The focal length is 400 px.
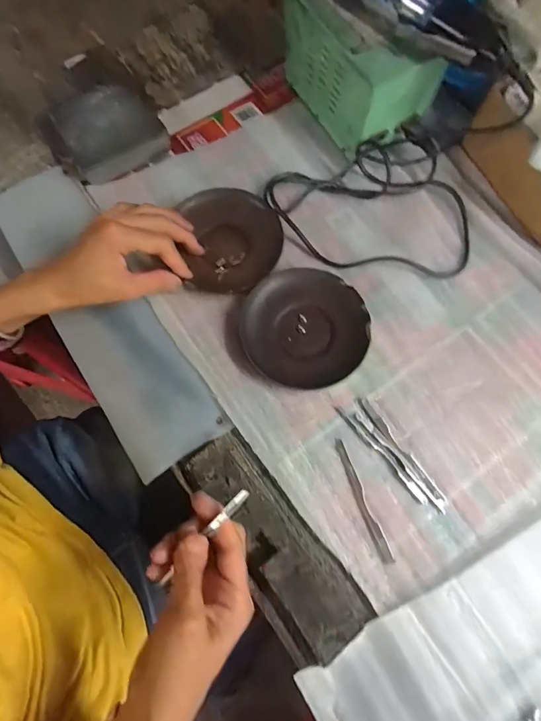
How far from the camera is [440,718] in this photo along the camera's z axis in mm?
291

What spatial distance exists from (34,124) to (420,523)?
0.571 metres

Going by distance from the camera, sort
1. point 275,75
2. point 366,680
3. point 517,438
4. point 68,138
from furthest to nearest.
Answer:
point 275,75 → point 68,138 → point 517,438 → point 366,680

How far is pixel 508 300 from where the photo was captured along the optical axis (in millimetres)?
390

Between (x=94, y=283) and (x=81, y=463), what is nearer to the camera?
(x=94, y=283)

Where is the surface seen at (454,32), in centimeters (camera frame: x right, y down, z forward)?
(15.3, -27.2, 33.5)

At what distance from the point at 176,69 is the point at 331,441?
470mm

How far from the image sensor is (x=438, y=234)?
1.322 feet

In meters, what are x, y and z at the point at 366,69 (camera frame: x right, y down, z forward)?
(0.087, -0.263, 0.365)

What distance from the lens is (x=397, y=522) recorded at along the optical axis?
336mm

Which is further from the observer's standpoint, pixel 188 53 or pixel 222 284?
pixel 188 53

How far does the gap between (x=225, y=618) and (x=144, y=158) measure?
17.16 inches

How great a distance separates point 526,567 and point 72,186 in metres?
0.557

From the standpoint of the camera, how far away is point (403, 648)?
0.303m

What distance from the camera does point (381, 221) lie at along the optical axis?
1.343ft

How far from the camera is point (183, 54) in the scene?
496mm

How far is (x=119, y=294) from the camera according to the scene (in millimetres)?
349

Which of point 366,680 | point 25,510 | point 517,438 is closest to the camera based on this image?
point 366,680

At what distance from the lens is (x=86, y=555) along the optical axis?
0.383m

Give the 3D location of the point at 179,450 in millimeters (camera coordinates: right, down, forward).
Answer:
(-79, 78, 350)

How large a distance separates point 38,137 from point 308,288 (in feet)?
1.153

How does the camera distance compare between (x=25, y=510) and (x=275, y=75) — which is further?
(x=275, y=75)

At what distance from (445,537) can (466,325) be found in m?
0.193
